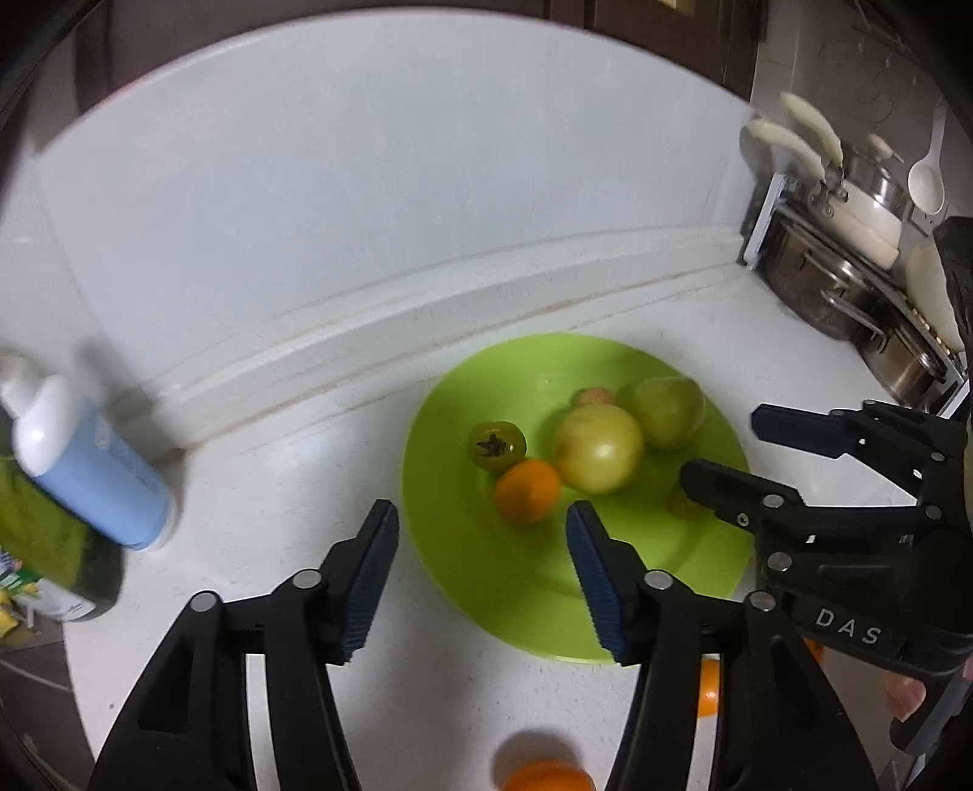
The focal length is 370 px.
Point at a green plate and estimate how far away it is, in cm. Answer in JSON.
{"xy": [511, 578], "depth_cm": 17.2}
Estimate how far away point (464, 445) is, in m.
0.219
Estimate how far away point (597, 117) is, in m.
0.211
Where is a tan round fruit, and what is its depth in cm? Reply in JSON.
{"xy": [599, 449], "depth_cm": 18.5}
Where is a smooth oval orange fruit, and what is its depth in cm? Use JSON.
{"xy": [528, 490], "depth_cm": 18.2}
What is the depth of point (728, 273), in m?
0.416
